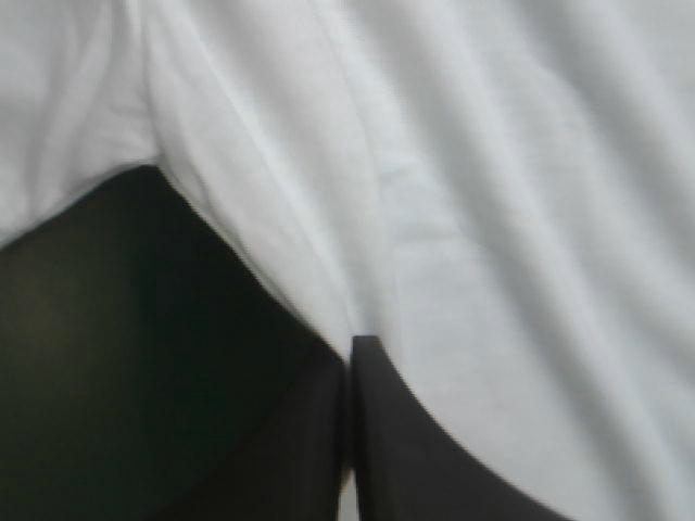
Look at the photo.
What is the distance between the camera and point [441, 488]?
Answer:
about 0.064 meters
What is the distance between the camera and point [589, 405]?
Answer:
about 0.181 meters
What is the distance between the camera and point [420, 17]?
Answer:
about 0.152 meters
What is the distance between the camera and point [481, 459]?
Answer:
about 0.179 meters
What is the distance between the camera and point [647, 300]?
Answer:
about 0.179 meters
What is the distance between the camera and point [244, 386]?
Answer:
about 0.161 meters
